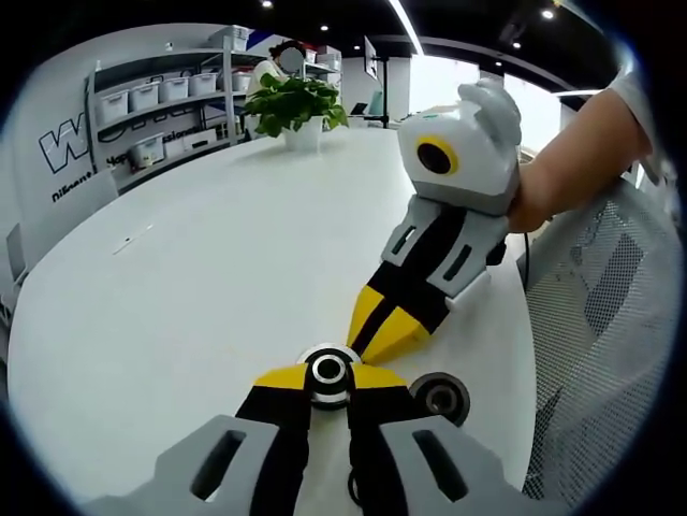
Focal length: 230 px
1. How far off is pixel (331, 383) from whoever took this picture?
114 mm
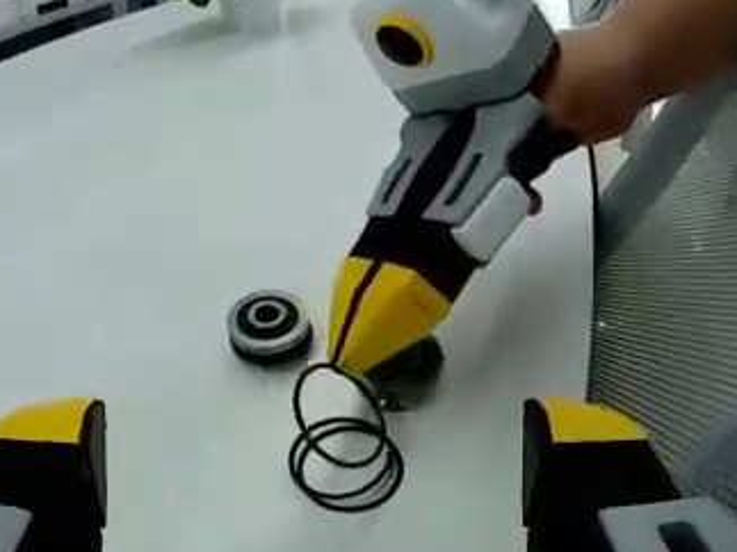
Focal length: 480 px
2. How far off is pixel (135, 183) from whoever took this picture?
376 mm
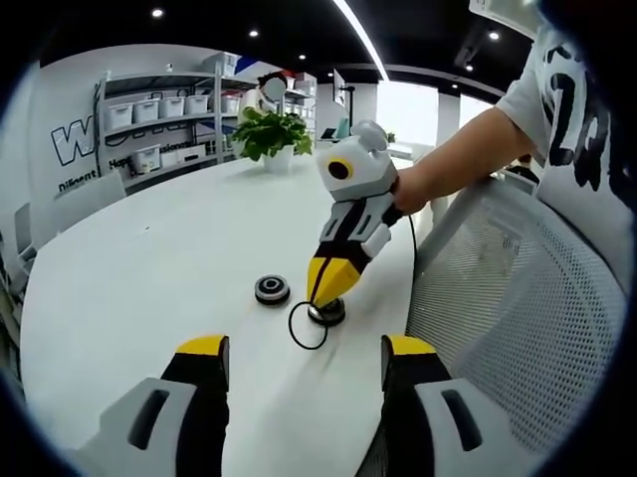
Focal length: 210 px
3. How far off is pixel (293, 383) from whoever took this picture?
160 mm
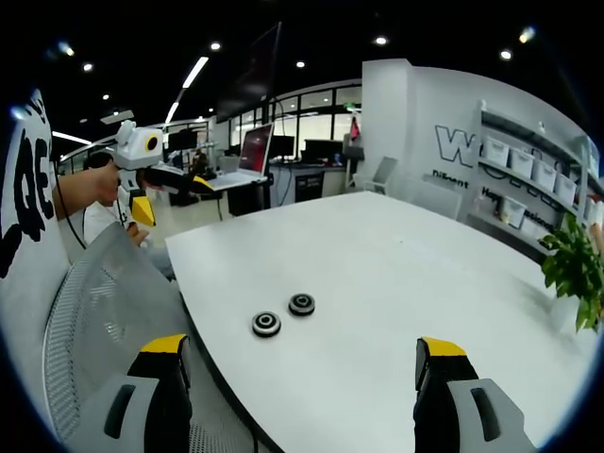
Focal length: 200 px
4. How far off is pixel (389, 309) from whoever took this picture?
329 mm
